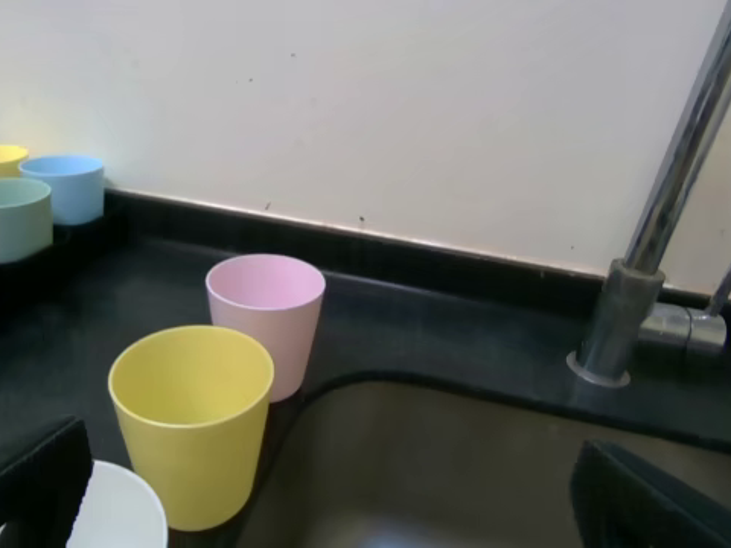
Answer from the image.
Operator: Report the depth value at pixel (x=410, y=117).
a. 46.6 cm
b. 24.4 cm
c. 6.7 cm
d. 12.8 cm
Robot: a
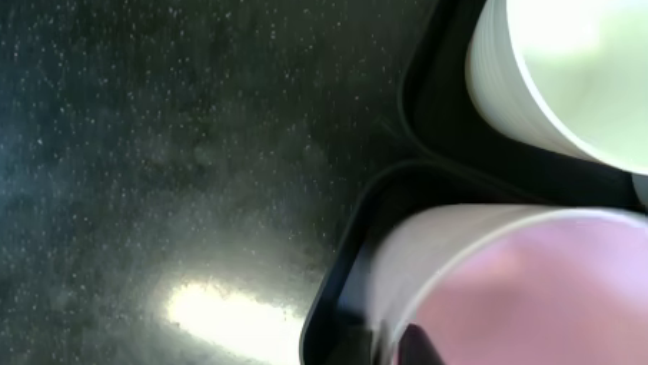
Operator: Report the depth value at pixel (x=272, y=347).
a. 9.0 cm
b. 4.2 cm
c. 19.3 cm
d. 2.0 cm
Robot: c
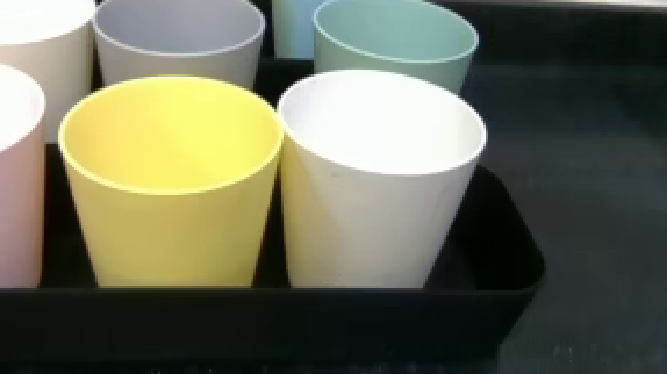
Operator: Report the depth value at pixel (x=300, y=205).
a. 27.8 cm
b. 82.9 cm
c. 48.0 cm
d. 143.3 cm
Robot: a
